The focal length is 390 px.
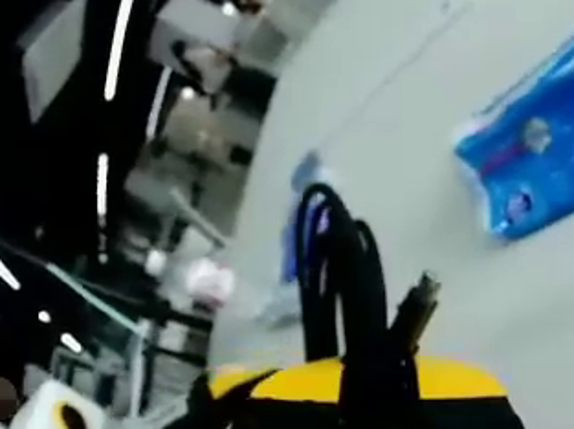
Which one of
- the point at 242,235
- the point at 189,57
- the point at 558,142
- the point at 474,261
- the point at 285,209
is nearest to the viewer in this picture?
the point at 558,142

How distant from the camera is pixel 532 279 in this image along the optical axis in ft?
0.572

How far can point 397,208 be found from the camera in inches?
12.75

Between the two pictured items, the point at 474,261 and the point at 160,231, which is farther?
the point at 160,231

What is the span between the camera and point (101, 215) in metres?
4.689

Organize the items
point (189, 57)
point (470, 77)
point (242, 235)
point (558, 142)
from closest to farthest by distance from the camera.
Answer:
point (558, 142) → point (470, 77) → point (242, 235) → point (189, 57)

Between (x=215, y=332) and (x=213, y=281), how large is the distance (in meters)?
0.339

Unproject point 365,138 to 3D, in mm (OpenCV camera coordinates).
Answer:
(90, -88, 434)

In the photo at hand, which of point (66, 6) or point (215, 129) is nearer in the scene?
point (66, 6)

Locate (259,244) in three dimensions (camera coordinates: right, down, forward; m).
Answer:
(-0.050, 0.054, 0.693)

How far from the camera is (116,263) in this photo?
4.703 metres

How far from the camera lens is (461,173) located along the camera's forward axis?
0.855ft

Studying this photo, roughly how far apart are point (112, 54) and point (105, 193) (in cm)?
171.3

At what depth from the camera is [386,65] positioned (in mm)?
458

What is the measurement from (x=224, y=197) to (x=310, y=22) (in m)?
3.793

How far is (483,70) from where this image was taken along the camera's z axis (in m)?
0.270

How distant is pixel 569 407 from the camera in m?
0.126

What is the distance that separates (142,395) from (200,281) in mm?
420

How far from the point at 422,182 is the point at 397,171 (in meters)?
0.046

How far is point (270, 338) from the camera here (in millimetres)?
498

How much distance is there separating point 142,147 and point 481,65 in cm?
494.4

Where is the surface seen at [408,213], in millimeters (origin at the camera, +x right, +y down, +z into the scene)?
(99, 0, 307)

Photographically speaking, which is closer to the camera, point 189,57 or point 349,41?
point 349,41
